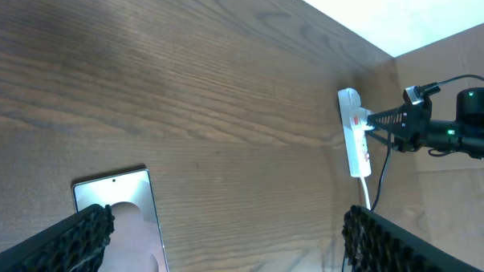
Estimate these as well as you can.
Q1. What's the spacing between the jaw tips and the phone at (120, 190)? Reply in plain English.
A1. The gap from the gripper tips to the phone at (120, 190) is around 214 mm.

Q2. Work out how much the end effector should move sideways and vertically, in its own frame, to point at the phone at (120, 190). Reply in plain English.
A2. To line the gripper up with the phone at (120, 190) in its own frame, it should move 114 mm to the left and 107 mm down.

